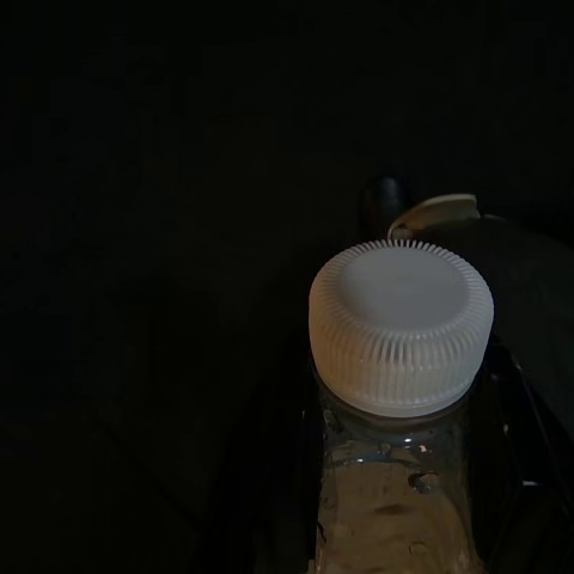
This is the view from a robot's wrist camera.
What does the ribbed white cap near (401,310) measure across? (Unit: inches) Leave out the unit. 1.1
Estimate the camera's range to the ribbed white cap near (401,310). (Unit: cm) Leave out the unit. 7.3
